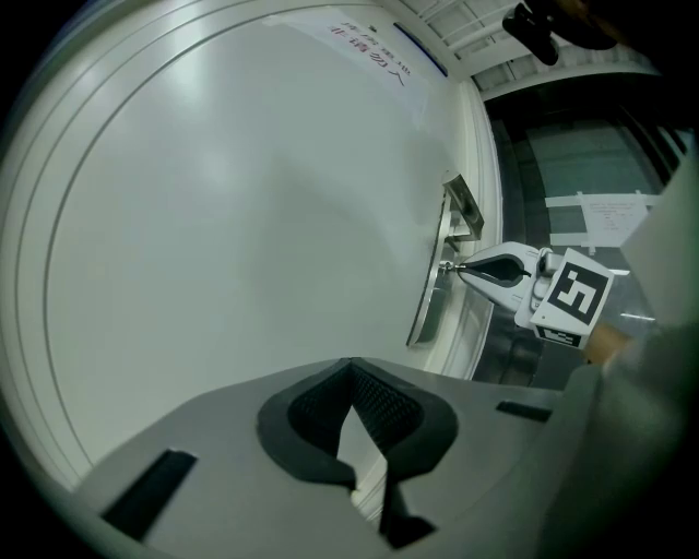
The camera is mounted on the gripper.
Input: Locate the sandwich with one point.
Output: sandwich not visible
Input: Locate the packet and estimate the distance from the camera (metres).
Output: not in frame
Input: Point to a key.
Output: (447, 265)
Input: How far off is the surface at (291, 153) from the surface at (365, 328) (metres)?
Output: 0.199
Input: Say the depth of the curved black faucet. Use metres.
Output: no curved black faucet visible
